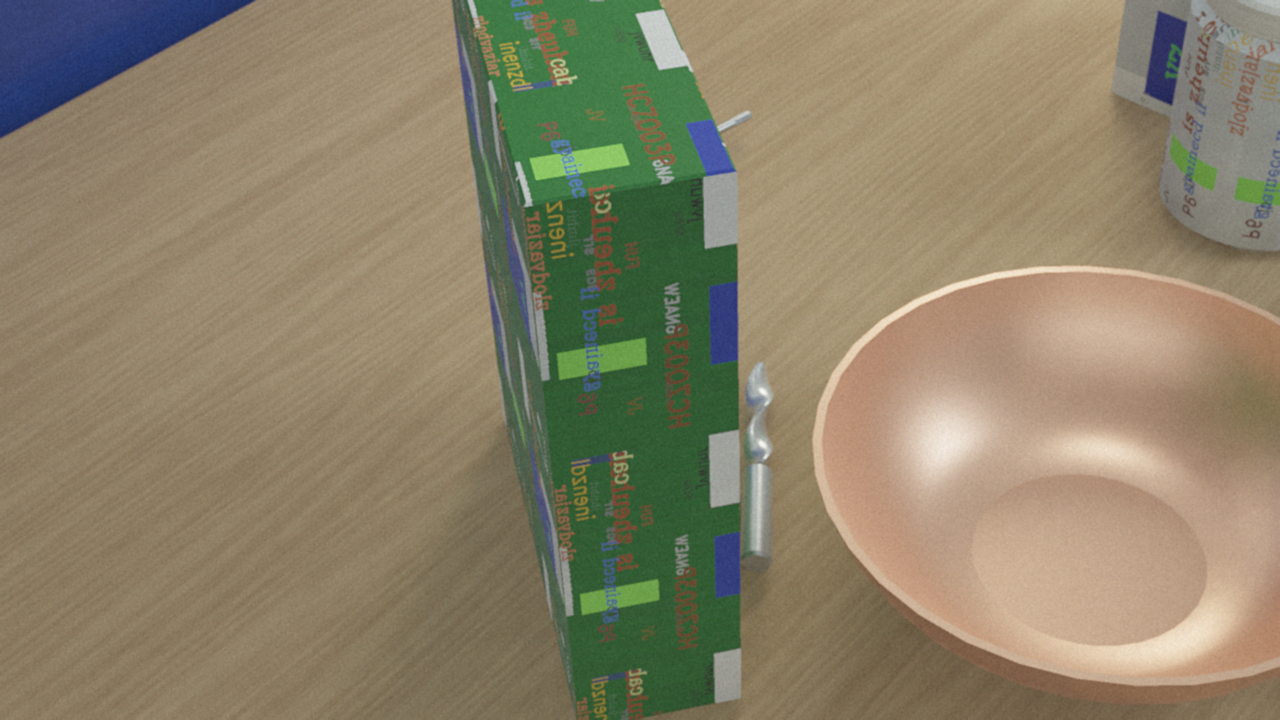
Question: Length of the straight line joining the spot at x=823, y=341 and the bowl at x=1069, y=479?
(A) 4.7 inches
(B) 9.6 inches
Answer: A

Question: Length of the straight line joining the spot at x=606, y=327 and the spot at x=546, y=524?
(A) 4.4 inches
(B) 2.7 inches
Answer: A

Question: Length of the straight line joining the spot at x=855, y=455 and the spot at x=880, y=402?
(A) 0.5 inches
(B) 1.1 inches
Answer: B

Question: Length of the straight line joining the spot at x=691, y=341 and the spot at x=60, y=379?
(A) 6.7 inches
(B) 28.0 inches
(C) 13.7 inches
(D) 3.3 inches
Answer: C

Question: From where this photo was taken, how far away is the bowl at x=1069, y=479?
(A) 41.1 inches
(B) 26.6 inches
Answer: B

Question: Which has the lower depth value, the spot at x=691, y=341 or the spot at x=880, y=402?
(A) the spot at x=691, y=341
(B) the spot at x=880, y=402
Answer: A

